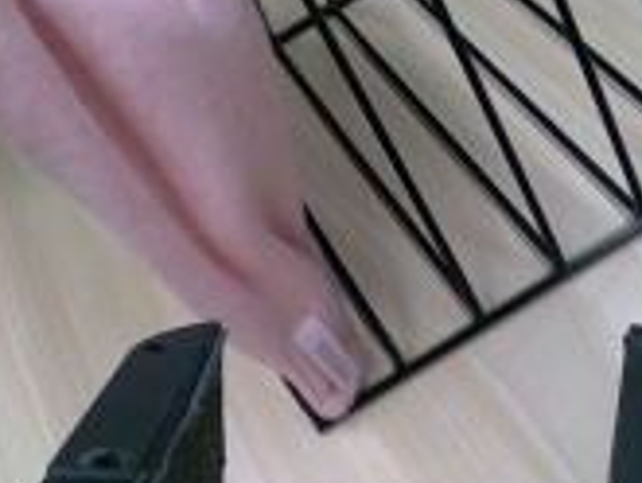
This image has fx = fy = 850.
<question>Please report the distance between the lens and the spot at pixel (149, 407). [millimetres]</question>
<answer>82 millimetres</answer>
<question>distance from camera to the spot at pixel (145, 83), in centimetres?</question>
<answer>20.0 centimetres</answer>
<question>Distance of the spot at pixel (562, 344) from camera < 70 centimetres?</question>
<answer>yes</answer>
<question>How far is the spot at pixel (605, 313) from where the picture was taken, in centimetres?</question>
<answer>26.5 centimetres</answer>
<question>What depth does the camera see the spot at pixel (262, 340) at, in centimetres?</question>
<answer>24.0 centimetres</answer>
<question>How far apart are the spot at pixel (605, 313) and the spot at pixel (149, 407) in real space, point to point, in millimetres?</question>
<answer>212 millimetres</answer>
